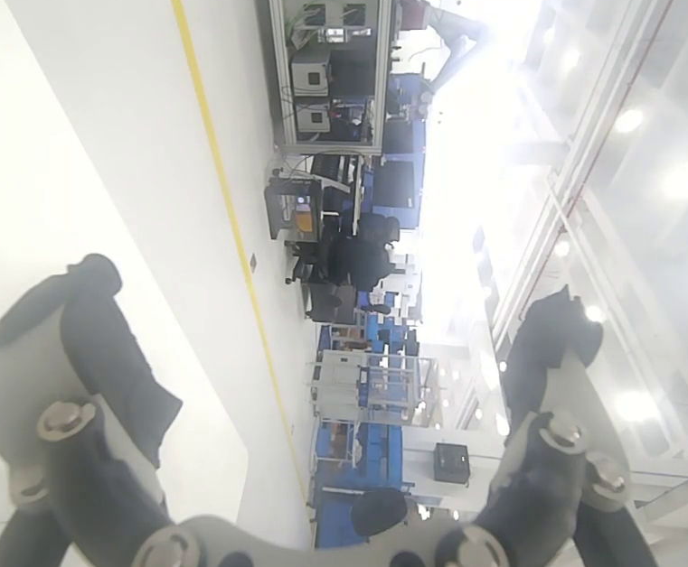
Camera-to-point at (x=51, y=33) range?
A: 0.57 m
B: 1.10 m
B: 1.10 m

Tell me: the point at (x=468, y=267) or the point at (x=147, y=156), which is nearer the camera?
A: the point at (x=468, y=267)
B: the point at (x=147, y=156)
B: the point at (x=147, y=156)

The point at (x=36, y=421) is how far from the camera?
A: 0.17 m
B: 0.08 m
C: 0.04 m
B: 0.08 m

Guess how far the point at (x=506, y=95) is from the lens.
A: 6.64 m
B: 4.14 m
C: 2.58 m
A: 6.64 m

Please report the distance between the lens and the point at (x=130, y=506).
A: 0.07 m
B: 0.10 m
A: 0.07 m

From this vantage point, how far off is the point at (x=277, y=93)?
A: 0.86 m
B: 3.16 m
C: 1.65 m
D: 6.06 m
B: 3.16 m

